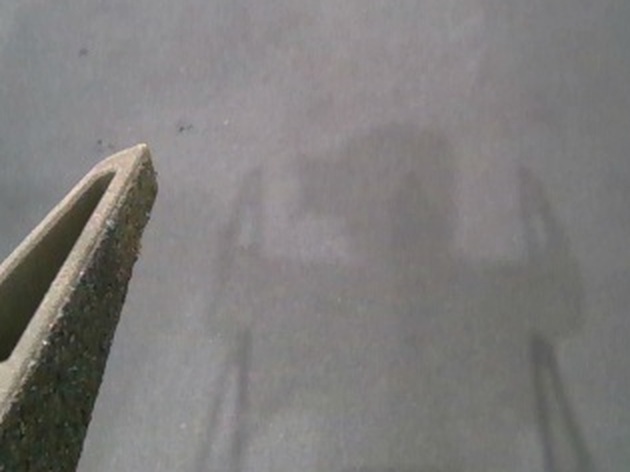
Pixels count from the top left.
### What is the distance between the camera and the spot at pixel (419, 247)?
9.3 inches

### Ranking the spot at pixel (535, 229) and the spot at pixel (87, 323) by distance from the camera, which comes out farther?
the spot at pixel (535, 229)

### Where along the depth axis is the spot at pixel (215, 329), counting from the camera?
9.1 inches

